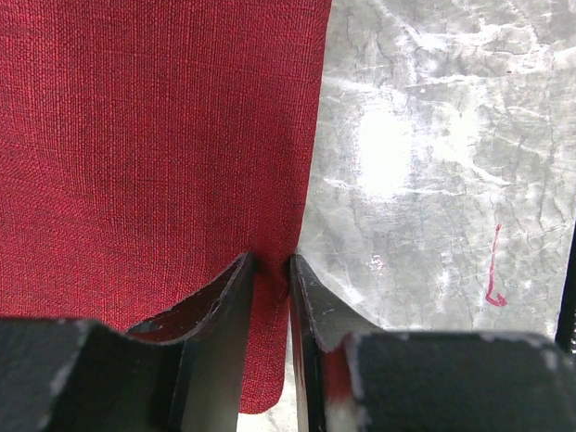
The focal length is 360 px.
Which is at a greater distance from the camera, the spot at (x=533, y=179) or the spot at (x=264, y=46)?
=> Looks like the spot at (x=533, y=179).
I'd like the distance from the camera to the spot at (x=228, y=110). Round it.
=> 13 cm, roughly.
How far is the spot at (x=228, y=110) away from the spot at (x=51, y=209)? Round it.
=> That's roughly 8 cm.
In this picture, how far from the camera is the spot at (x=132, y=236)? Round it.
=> The spot at (x=132, y=236) sits about 14 cm away.
